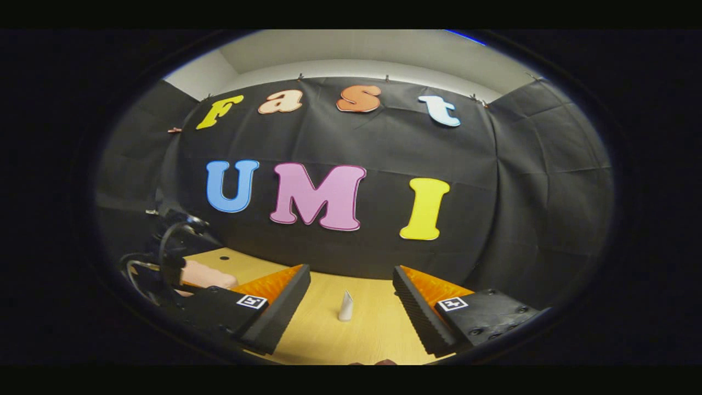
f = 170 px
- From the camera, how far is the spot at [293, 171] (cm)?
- 61.6 centimeters
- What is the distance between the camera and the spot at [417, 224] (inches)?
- 24.6 inches
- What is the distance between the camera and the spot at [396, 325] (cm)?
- 38.1 centimeters
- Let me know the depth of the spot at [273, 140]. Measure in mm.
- 607 millimeters
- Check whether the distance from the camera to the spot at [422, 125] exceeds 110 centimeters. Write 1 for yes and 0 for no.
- 0
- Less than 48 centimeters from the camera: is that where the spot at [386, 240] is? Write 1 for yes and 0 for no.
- 0
